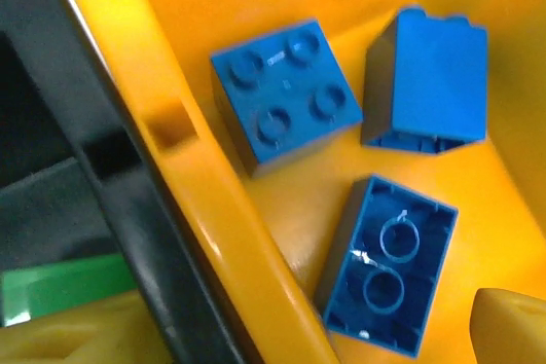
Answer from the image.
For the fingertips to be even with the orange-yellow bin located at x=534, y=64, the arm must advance 6.2 centimetres.
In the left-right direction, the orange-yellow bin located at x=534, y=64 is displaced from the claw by 6.8 centimetres right.
